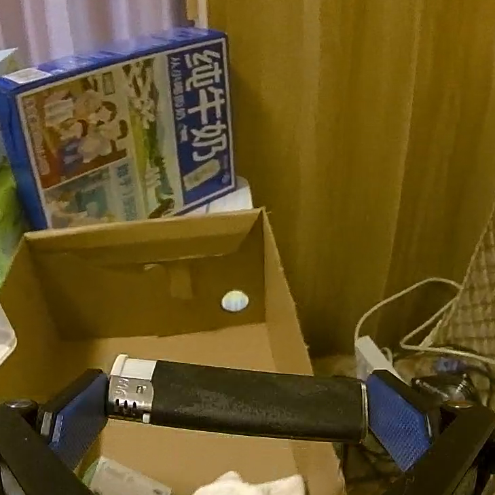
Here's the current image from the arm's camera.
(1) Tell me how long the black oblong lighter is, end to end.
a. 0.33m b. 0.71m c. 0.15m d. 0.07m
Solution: d
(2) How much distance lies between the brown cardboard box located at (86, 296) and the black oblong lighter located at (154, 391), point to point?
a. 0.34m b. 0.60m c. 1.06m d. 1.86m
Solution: a
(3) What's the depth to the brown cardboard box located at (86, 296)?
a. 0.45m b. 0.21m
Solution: a
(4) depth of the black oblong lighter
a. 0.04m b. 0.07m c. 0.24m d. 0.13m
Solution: d
